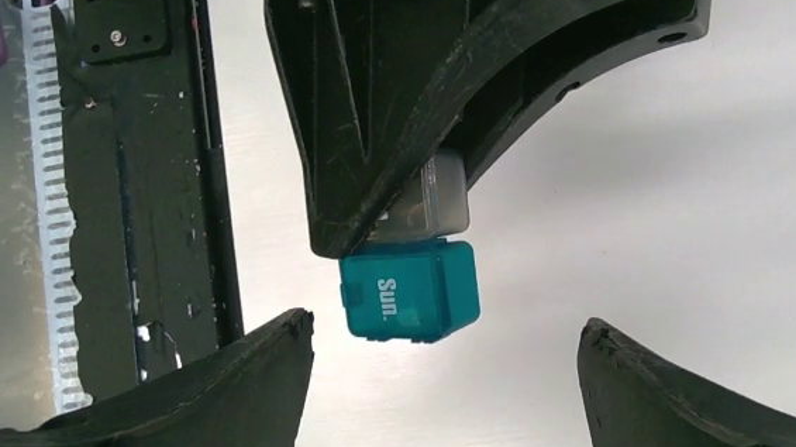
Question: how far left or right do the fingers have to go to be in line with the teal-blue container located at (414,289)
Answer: 0.8 centimeters left

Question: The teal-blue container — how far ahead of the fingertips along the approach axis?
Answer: around 1.4 centimeters

